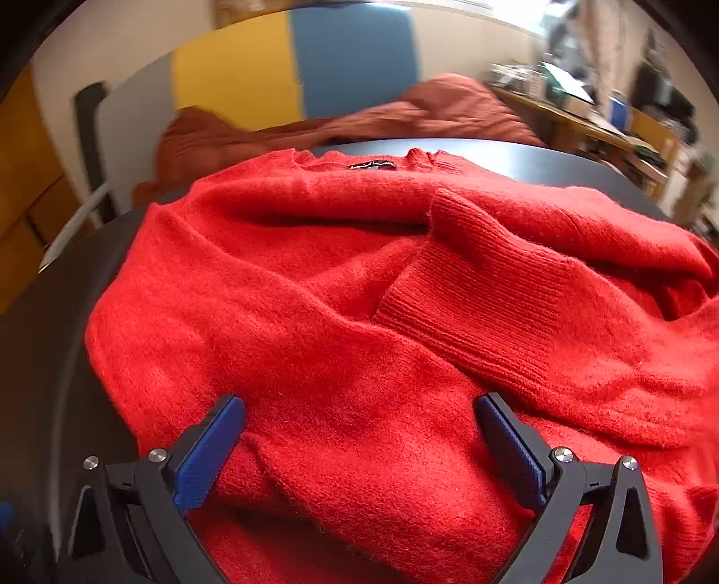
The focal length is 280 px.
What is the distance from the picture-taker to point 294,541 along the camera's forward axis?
79 mm

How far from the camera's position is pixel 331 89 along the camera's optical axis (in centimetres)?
58.8

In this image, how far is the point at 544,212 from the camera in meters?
0.120

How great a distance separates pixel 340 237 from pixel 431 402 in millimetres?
108

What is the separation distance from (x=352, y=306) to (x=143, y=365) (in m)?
0.112

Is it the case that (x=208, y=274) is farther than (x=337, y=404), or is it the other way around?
(x=208, y=274)

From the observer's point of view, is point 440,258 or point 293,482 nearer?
point 293,482

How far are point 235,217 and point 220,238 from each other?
20 mm

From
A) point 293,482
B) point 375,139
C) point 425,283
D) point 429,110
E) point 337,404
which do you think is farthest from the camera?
point 429,110

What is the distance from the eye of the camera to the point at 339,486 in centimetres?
7.8

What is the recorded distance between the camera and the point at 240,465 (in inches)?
3.40

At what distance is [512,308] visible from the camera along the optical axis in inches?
4.24

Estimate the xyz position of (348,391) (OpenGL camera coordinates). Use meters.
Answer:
(-0.004, -0.029, -0.102)

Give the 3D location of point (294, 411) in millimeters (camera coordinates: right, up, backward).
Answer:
(-26, -39, -103)

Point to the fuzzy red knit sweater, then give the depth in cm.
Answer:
[360, 292], 13.2 cm

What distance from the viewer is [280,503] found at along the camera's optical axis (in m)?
0.078

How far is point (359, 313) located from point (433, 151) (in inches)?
10.07

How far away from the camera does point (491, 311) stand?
0.112 meters
